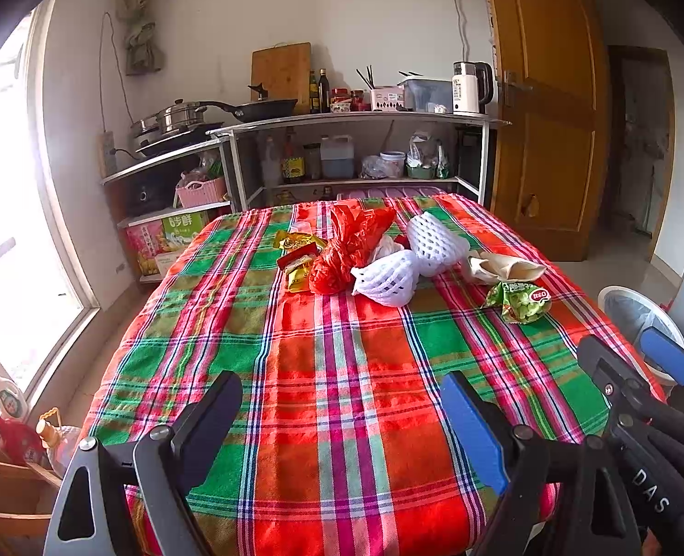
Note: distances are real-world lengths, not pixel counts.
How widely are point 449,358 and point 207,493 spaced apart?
21.9 centimetres

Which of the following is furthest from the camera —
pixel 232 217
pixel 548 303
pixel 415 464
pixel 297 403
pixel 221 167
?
pixel 221 167

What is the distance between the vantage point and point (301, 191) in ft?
4.660

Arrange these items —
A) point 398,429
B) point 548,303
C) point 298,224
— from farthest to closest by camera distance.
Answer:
point 298,224 → point 548,303 → point 398,429

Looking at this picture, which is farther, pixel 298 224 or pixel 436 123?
pixel 436 123

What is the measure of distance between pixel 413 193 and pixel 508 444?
1.372 m

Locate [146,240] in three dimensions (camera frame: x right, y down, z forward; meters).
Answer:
(-1.005, -0.210, 1.202)

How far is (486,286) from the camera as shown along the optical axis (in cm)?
30.9

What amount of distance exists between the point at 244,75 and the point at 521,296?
161.4 centimetres

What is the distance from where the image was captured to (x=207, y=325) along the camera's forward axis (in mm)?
277

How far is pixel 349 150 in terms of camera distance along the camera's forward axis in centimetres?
126.1

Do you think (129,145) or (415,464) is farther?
(129,145)

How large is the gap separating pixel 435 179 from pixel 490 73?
63.9 centimetres

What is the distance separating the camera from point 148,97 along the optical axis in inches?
43.83

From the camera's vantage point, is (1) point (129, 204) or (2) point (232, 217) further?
(1) point (129, 204)

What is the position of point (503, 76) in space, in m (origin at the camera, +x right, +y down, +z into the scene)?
(0.706, -0.908, 0.860)

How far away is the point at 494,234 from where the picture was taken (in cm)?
43.3

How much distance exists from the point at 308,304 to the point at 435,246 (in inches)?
5.86

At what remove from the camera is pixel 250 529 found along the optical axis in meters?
0.111

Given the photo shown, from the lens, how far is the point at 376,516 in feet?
0.393

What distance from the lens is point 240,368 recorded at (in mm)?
228

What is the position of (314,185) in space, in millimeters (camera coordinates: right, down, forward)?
(-139, -478, 1399)

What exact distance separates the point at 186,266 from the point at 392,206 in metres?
0.404
